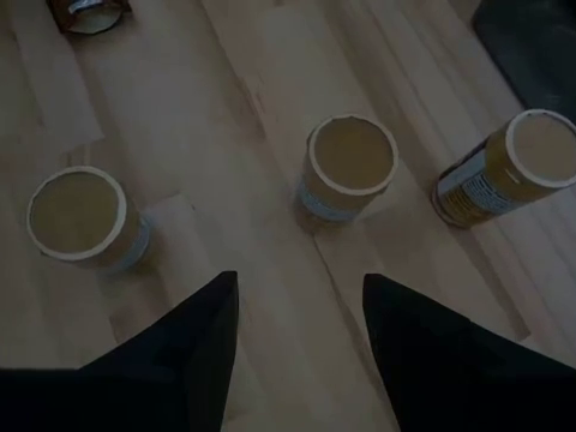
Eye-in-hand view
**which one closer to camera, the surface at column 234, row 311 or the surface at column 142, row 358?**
the surface at column 142, row 358

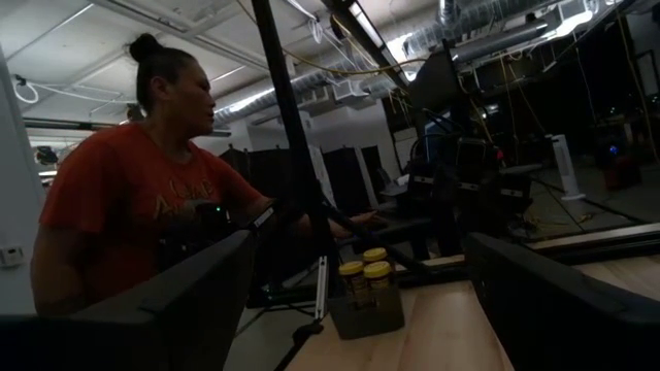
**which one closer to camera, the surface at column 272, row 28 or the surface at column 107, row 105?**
the surface at column 272, row 28

